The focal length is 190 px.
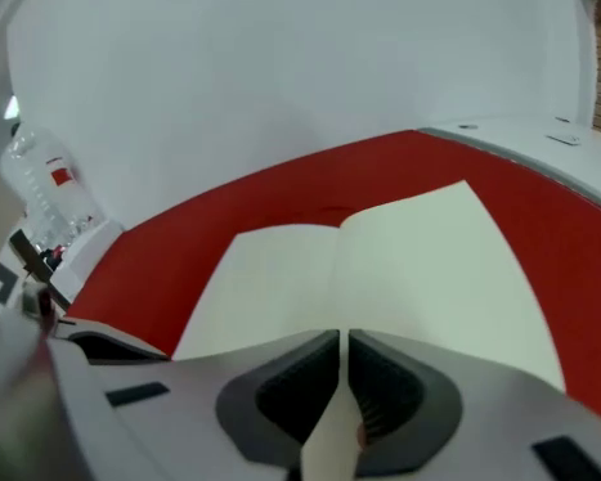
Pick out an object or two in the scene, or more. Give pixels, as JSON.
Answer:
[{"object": "notebook", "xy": [402, 261]}]

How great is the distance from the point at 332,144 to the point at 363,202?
0.385 meters

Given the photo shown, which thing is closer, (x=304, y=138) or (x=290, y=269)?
(x=290, y=269)

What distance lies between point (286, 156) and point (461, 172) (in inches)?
19.20

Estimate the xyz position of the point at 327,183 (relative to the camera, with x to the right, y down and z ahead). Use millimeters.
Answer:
(49, -109, 357)

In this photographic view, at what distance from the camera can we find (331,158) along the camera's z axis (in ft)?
1.558

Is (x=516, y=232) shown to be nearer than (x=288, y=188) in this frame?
Yes

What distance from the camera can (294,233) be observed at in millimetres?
228

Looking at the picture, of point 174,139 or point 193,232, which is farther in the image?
point 174,139

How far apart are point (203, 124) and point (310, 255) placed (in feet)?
1.879

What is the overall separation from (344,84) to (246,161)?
0.373 metres

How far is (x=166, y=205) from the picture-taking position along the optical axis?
662 mm

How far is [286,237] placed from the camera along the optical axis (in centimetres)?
22.9

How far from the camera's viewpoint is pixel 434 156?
31.1cm

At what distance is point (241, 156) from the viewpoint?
0.581m

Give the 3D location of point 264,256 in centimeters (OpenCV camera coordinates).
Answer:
(-4.1, 1.8, 22.3)

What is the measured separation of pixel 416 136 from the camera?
17.21 inches

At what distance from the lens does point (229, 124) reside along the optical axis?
1.714 feet
